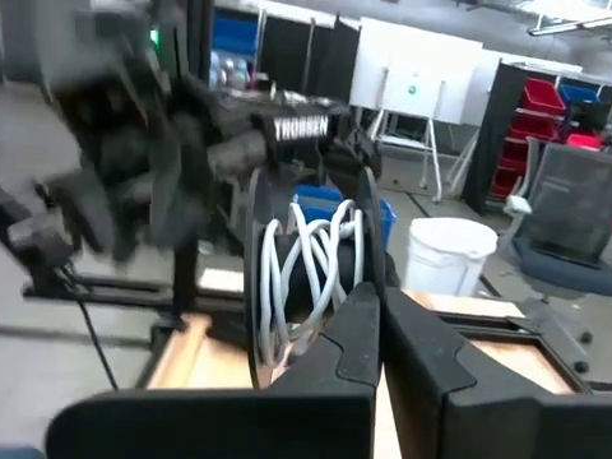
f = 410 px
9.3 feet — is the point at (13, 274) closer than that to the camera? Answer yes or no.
yes
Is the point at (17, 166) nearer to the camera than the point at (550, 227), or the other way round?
It's the point at (550, 227).
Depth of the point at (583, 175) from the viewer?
The point at (583, 175) sits about 7.2 feet away.
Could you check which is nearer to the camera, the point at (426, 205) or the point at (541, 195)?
The point at (541, 195).
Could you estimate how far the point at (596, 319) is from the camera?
The point at (596, 319) sits about 8.5 feet away.
